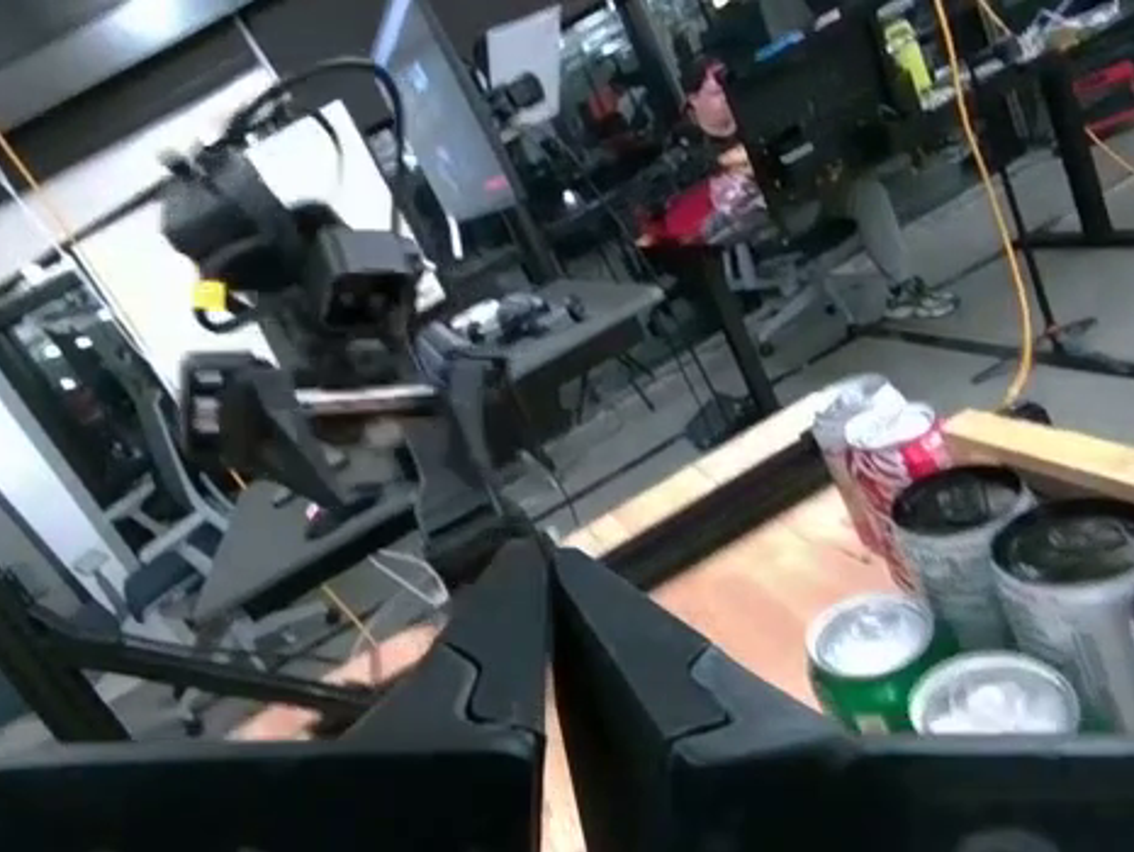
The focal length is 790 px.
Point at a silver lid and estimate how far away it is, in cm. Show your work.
Location: (869, 634)
Edges: (809, 636), (930, 636)
Size in the image = 930 - 809 = 121 px
Physical size ≈ 5.1 cm
Distance = focal length * physical size / size in the image = 790 * 5.1 / 121 = 33.3 cm
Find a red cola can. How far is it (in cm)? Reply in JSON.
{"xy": [896, 449], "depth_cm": 48.4}
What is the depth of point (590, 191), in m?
3.491
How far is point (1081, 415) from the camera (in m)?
1.981
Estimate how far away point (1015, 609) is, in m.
0.297
